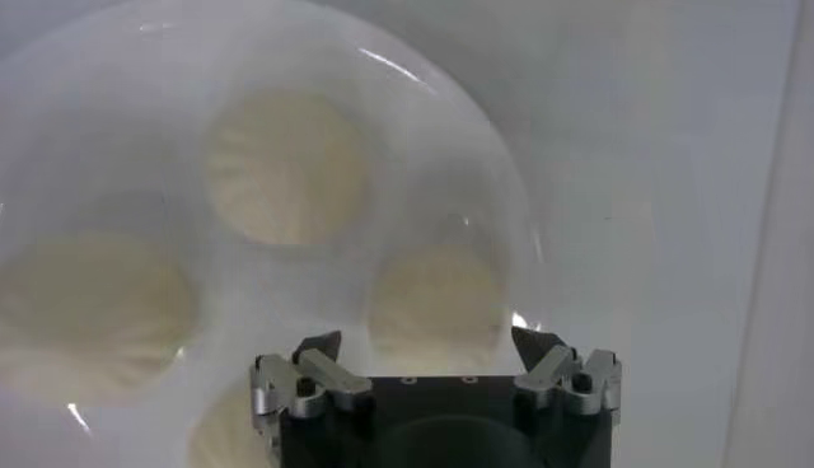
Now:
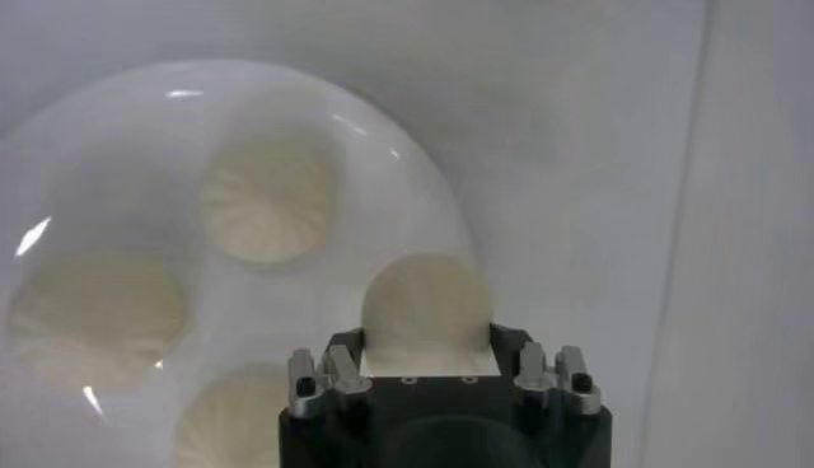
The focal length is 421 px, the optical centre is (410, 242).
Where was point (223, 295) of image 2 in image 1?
[235, 287]
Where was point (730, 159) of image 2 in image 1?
out of view
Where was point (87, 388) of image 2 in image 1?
[71, 406]
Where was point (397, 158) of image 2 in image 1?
[442, 111]
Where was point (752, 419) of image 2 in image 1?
out of view
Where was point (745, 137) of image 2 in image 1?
out of view
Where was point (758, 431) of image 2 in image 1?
out of view
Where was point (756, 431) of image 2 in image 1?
out of view
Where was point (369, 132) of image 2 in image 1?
[407, 79]
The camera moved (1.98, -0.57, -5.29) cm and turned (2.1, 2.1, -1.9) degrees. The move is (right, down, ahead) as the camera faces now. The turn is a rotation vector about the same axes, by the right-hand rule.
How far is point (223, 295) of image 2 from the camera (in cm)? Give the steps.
Same point in image 1: (235, 287)
Lens distortion: small
Without the rotation = (235, 287) rotated by (-2.1, -2.1, 1.9) degrees = (214, 297)
Shift in x = 214 - 223 = -9 px, too small to triangulate
Depth: about 25.9 cm
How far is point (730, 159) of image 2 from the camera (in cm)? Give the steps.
Same point in image 1: out of view, so can't triangulate
Depth: about 37.3 cm
